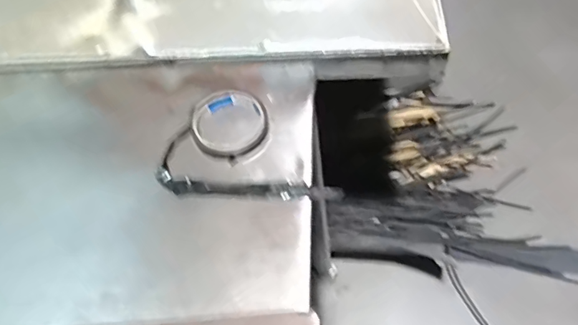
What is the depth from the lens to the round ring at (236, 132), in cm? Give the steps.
Edges: (190, 124), (268, 124)
Physical span across the line of sight ~ 9.4 cm
Span in pixels = 268 - 190 = 78 px
Focal length ~ 500 px
Distance = focal length * physical span / span in pixels = 500 * 9.4 / 78 = 60.3 cm
